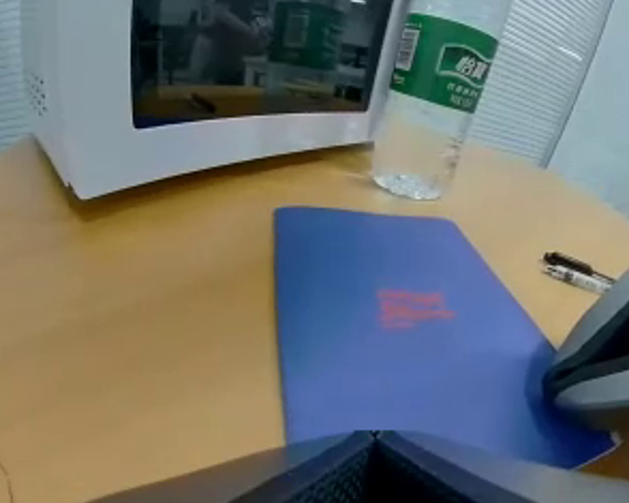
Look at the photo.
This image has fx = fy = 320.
Query: Which is the more distant of the white-framed screen located at x=210, y=28 and the surface at x=242, y=153?
Result: the surface at x=242, y=153
Query: Kindly provide the distance between the surface at x=373, y=270 and the white-framed screen located at x=210, y=28. (Unit: mm) No need to be exact.
Result: 194 mm
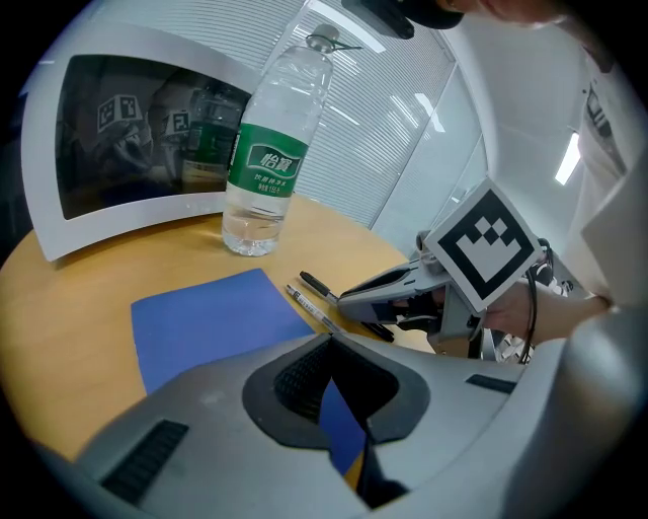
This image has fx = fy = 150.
Query: Which is the more distant of the surface at x=273, y=282 and the blue notebook located at x=208, y=314?
Result: the surface at x=273, y=282
Query: Kindly provide the distance between the surface at x=198, y=246 and the blue notebook located at x=208, y=314. (Unit: mm) No need to be exact.
Result: 113 mm
